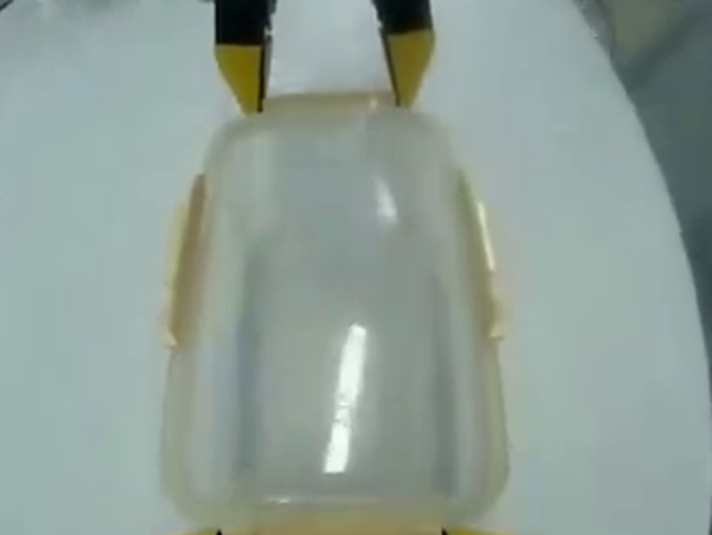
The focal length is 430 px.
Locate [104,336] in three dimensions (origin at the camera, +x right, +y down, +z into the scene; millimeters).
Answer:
(-154, 38, 230)

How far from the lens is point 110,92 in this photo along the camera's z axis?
0.354m

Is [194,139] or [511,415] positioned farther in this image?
[194,139]

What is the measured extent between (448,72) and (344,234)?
0.203 m

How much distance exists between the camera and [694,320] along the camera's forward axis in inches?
8.74

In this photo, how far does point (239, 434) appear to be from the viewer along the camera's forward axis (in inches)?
7.27

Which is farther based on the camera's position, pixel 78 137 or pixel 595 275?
pixel 78 137

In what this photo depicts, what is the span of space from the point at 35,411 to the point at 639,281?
0.396 metres

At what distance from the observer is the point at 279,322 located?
207mm

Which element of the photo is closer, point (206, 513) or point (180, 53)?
point (206, 513)

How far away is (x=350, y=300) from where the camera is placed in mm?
210

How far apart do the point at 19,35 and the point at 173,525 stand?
84.2 cm

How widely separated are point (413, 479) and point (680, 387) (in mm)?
179

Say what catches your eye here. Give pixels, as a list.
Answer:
- clear plastic food container [336, 330]

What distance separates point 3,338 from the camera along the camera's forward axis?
0.233m

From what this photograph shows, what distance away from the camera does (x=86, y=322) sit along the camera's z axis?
0.235m

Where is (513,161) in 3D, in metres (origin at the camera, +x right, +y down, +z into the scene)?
(0.109, -0.076, 0.281)

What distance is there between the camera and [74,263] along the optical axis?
0.258m
